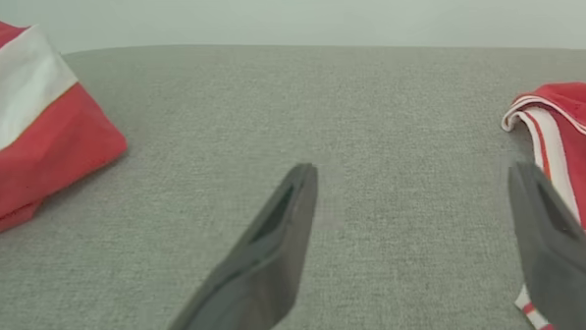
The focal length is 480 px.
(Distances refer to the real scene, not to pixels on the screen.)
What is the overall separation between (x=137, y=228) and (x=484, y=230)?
179 millimetres

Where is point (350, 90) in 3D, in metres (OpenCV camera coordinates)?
(0.044, -0.057, 0.368)

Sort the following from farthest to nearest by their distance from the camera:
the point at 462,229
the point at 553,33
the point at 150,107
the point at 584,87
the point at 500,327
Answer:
the point at 553,33 > the point at 150,107 > the point at 584,87 > the point at 462,229 > the point at 500,327

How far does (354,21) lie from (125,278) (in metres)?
0.480

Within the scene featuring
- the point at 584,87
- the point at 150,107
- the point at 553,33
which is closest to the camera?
the point at 584,87

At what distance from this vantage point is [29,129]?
291mm

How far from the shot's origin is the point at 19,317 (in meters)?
0.241

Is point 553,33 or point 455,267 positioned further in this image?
point 553,33

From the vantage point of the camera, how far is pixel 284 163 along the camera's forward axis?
0.296 m

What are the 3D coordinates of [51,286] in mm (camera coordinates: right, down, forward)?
(-110, 57, 251)

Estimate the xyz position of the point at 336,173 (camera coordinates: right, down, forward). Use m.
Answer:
(0.025, 0.005, 0.284)

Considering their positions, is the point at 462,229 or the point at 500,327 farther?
the point at 462,229

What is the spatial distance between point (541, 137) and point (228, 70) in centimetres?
26.8

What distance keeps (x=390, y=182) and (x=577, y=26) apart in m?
0.489

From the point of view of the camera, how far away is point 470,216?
0.240m

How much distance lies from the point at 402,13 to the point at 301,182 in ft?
1.853

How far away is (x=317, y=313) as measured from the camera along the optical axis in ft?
0.703

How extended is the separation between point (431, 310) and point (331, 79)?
0.768ft

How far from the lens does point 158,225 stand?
0.890 feet

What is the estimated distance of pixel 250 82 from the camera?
15.79 inches

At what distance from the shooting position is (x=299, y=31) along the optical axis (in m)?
0.650

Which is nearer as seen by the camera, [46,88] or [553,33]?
[46,88]

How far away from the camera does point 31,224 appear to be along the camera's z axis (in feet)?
0.944
